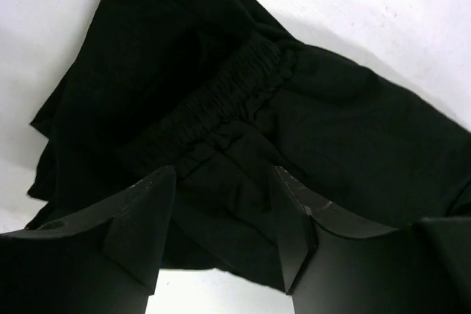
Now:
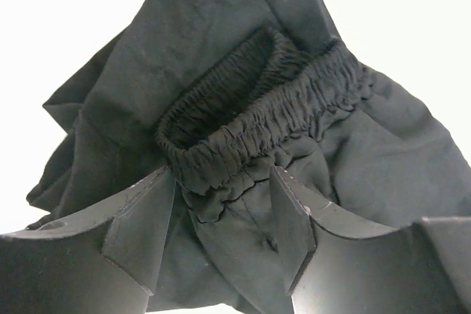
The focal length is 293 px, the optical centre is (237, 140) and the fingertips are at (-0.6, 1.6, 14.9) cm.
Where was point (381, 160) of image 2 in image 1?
[320, 129]
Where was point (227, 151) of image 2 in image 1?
[161, 142]
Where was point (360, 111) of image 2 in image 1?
[283, 90]
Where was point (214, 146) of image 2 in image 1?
[148, 140]
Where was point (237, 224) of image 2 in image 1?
[190, 196]
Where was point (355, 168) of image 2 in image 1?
[296, 140]
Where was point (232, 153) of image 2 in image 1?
[165, 143]
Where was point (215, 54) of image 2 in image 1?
[154, 61]
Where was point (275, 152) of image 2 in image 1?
[212, 137]
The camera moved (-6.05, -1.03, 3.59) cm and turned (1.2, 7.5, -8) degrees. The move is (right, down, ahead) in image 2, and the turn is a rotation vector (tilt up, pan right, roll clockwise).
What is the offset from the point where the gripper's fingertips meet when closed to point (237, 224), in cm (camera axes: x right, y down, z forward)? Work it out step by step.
Same point in image 1: (190, 196)
Lens distortion: small
Without the rotation = (190, 196) rotated by (-1.2, -7.5, 8) degrees = (141, 194)
Shift in x = 141 − 237 = -96 px
Pixels from centre = 141 − 237 = -96 px
Depth = (focal length × move right − pixels from centre × move ahead) / shift = (293 × (-6.05) − (-96) × 3.59) / (-96) = (-1772.65 − (-344.64)) / (-96) = -1428.01 / (-96) = 14.9 cm
Right of the camera = (x − centre x) × depth / focal length = (237 − 237) × 14.9 / 293 = 0.0 cm
Down from the camera = (y − centre y) × depth / focal length = (224 − 140) × 14.9 / 293 = 4.3 cm
From the fingertips = (right, down, depth) − fingertips = (0.0, 4.3, 14.9) − (-0.6, 1.6, 14.9) = (0.6, 2.7, 0.0) cm
Between the fingers? maybe
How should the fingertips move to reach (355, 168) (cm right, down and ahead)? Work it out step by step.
Same point in image 1: (296, 140)
Lens distortion: small
Without the rotation = (296, 140) rotated by (-1.2, -7.5, 8) degrees = (256, 152)
Shift in x = 256 − 355 = -99 px
Pixels from centre = 256 − 237 = 19 px
Depth = (focal length × move right − pixels from centre × move ahead) / shift = (293 × (-6.05) − 19 × 3.59) / (-99) = (-1772.65 − 68.21) / (-99) = -1840.86 / (-99) = 18.6 cm
Right of the camera = (x − centre x) × depth / focal length = (355 − 237) × 18.6 / 293 = 7.5 cm
Down from the camera = (y − centre y) × depth / focal length = (168 − 140) × 18.6 / 293 = 1.8 cm
From the fingertips = (right, down, depth) − fingertips = (7.5, 1.8, 18.6) − (-0.6, 1.6, 14.9) = (8.1, 0.2, 3.7) cm
Between the fingers? no
